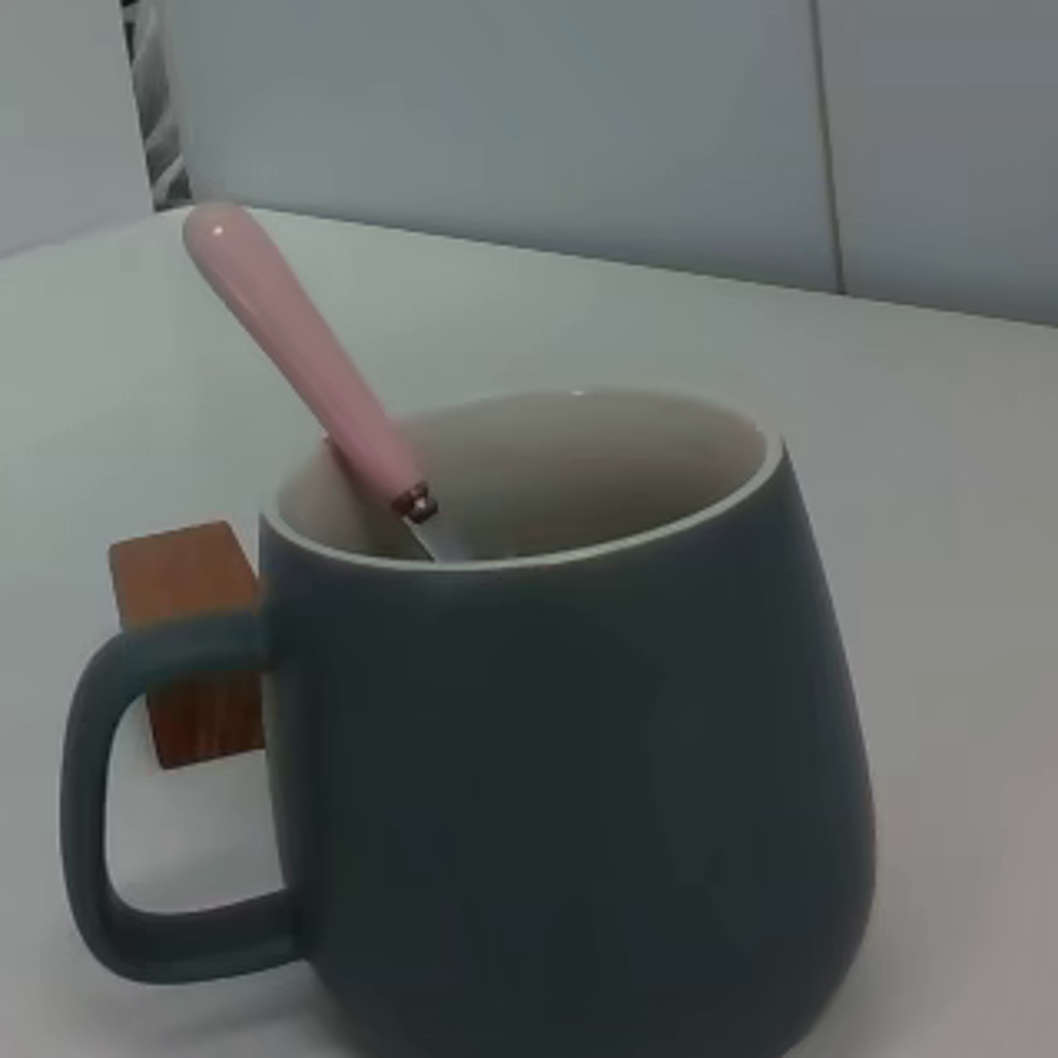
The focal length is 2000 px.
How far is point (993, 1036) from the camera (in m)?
0.300
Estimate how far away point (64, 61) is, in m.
0.968
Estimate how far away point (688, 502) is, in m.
0.325
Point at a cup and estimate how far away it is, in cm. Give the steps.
Location: (575, 804)
Opposite edges: (67, 742), (860, 742)
Apparent span = 860 - 67 = 793 px
True span ~ 11.9 cm
Distance from the camera = focal length * true span / apparent span = 2000 * 11.9 / 793 = 30.0 cm
